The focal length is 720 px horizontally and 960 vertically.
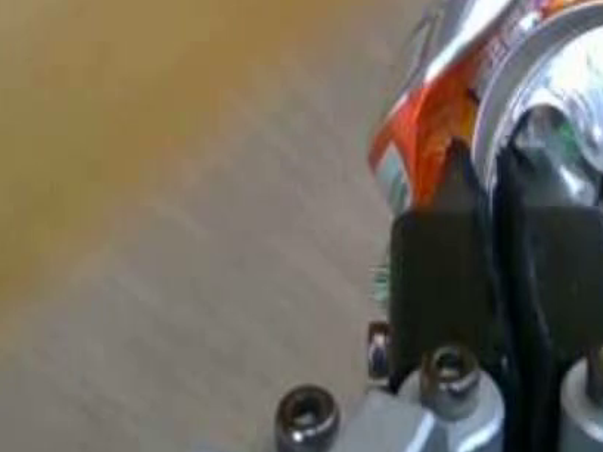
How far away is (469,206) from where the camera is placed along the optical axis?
0.417 ft

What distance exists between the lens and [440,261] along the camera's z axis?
115 millimetres

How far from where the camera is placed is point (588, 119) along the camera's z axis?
140mm

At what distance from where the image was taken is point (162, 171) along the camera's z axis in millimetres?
449

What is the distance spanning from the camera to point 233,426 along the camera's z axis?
352 millimetres

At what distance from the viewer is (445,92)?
153 millimetres
